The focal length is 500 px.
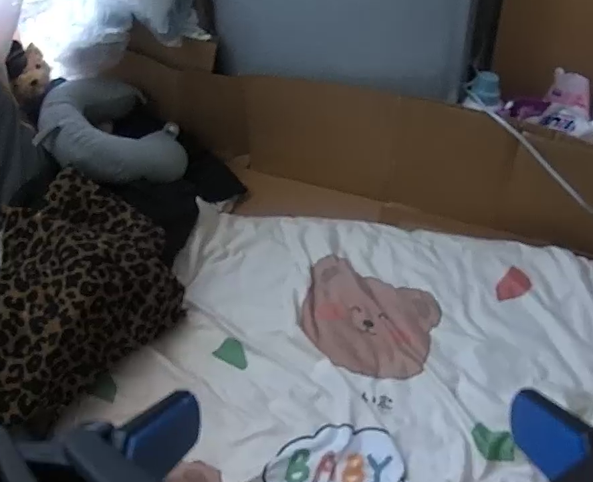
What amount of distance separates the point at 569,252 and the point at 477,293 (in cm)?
19.0

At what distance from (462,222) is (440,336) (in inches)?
10.52

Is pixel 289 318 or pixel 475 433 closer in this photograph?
pixel 475 433

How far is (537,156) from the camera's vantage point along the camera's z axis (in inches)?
27.36

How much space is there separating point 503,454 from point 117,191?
67.4cm

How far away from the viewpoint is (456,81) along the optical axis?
77.9 cm

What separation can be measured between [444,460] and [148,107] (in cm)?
81.3

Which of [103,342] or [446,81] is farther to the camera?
[446,81]

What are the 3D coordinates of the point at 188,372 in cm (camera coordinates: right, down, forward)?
(-14.9, 17.4, 64.8)

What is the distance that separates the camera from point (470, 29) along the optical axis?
728mm

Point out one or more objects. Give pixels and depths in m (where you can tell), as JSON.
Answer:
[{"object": "cream bear-print bedsheet", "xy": [426, 342], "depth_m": 0.665}, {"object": "crumpled leopard-print garment", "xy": [59, 302], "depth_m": 0.566}, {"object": "grey neck pillow", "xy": [112, 128]}]

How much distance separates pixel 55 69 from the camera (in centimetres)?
81.8

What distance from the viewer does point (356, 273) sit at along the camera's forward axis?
0.760 metres

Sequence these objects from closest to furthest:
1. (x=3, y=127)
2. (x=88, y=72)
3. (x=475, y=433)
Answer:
(x=475, y=433)
(x=3, y=127)
(x=88, y=72)

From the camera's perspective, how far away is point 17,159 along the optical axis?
2.290ft

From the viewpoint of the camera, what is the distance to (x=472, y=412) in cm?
58.0

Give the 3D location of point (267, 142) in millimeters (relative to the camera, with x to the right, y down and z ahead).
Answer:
(-57, -189, 946)

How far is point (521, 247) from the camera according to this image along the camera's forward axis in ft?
2.544
